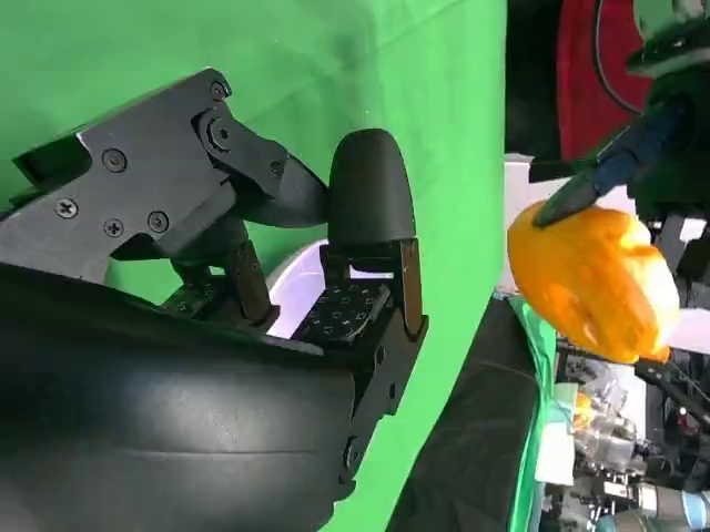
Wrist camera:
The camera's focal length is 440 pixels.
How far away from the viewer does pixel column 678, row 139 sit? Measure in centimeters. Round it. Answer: 24 cm
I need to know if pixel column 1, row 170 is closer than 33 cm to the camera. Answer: yes
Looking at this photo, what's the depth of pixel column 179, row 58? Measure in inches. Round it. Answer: 8 in
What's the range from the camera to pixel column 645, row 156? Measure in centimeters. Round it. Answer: 24 cm
